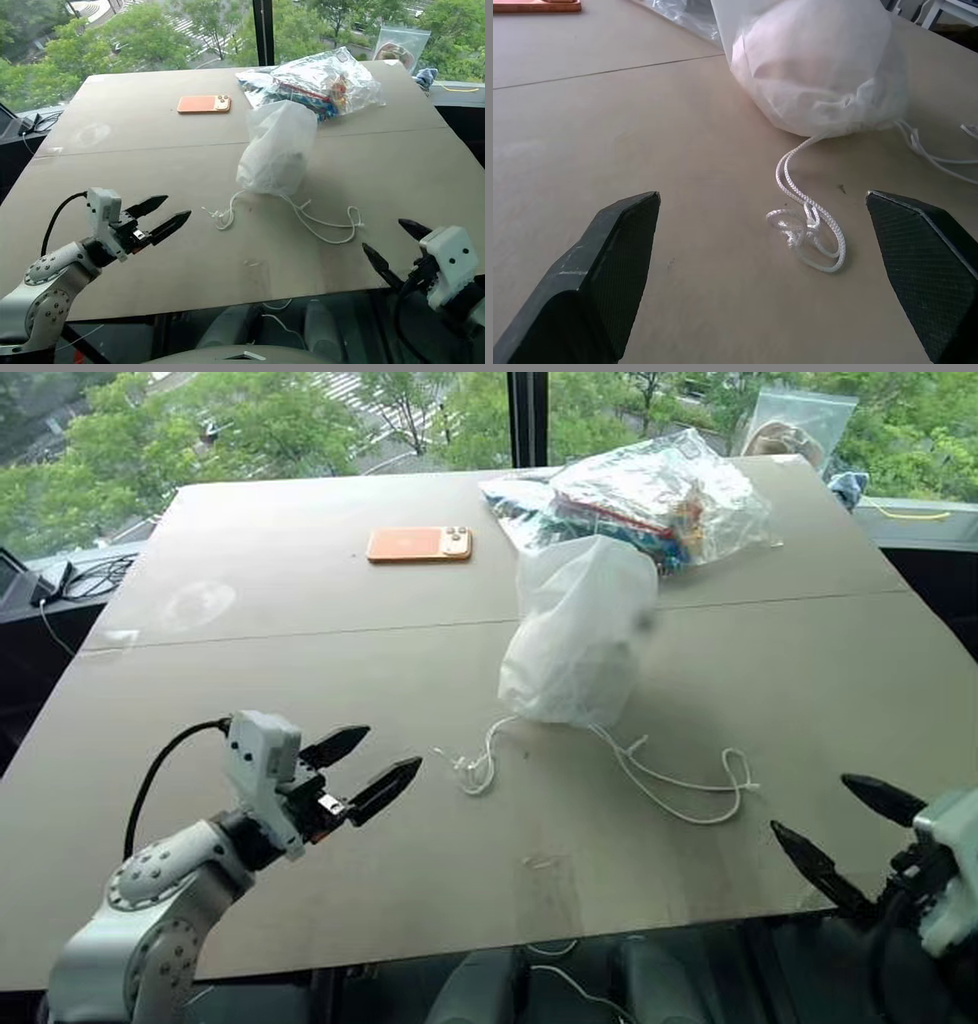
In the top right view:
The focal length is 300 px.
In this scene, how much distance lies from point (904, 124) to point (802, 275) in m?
0.211

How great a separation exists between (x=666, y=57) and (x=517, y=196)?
0.194 metres

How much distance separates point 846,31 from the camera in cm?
20.0

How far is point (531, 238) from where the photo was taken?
147 mm

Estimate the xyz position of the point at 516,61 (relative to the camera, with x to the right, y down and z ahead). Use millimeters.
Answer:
(-175, -98, 236)

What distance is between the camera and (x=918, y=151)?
26.9 centimetres

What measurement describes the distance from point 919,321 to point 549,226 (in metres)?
0.164

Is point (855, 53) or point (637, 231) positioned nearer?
point (637, 231)

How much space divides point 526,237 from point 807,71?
19.8cm

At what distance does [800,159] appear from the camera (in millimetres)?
231

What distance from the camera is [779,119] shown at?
0.228 m

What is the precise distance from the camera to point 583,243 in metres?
0.065

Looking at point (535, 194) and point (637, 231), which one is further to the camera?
point (535, 194)

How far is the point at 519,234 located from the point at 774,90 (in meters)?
0.181

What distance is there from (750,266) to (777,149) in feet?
0.344

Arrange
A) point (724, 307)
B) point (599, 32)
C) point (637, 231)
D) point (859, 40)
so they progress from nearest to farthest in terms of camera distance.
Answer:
point (637, 231), point (724, 307), point (859, 40), point (599, 32)

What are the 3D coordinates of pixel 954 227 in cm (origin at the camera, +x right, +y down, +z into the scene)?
(5.1, 1.0, 6.8)

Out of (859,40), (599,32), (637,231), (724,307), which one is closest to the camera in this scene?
(637,231)

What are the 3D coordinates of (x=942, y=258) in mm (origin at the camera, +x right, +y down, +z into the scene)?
(46, 17, 66)

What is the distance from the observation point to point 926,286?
0.071 metres

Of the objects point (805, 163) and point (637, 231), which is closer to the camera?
point (637, 231)

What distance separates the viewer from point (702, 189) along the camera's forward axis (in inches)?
7.57

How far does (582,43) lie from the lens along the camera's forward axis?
0.912 ft
